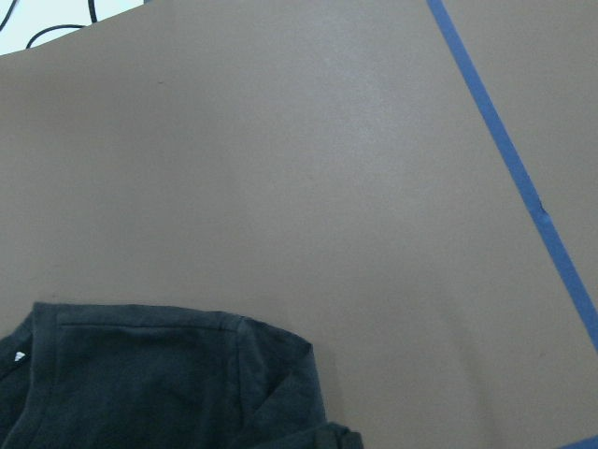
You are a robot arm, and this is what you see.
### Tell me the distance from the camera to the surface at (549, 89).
29.6 cm.

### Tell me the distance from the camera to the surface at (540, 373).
25.0 cm.

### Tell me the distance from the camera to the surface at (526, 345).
25.5 cm.

